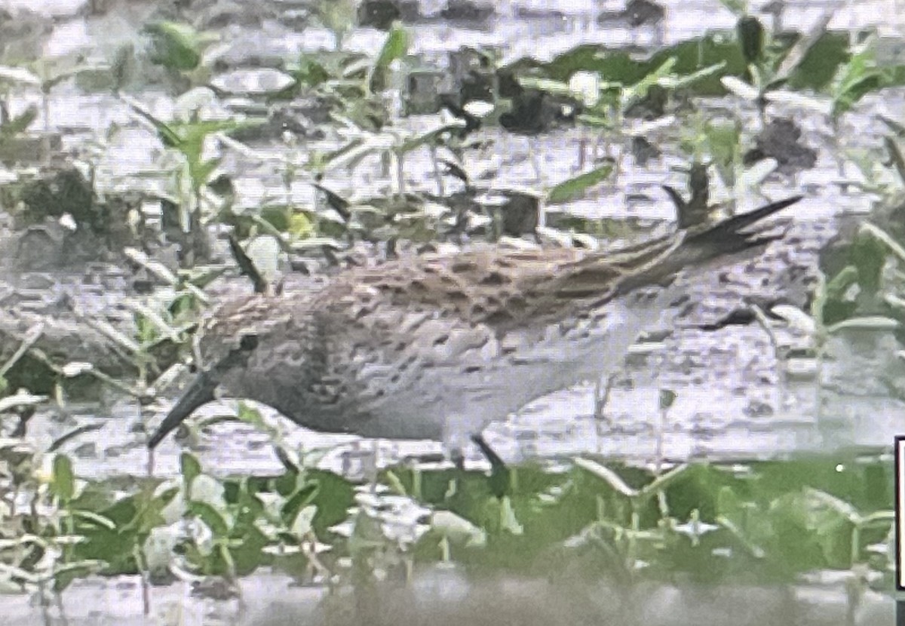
The small green leaf seen at 578,185 length? Report lengths in m.
0.019 m
Please tell me the depth of the small green leaf seen at 578,185 as seen from the camera.
[1] 0.792 m [2] 0.422 m [3] 2.798 m [4] 1.489 m
2
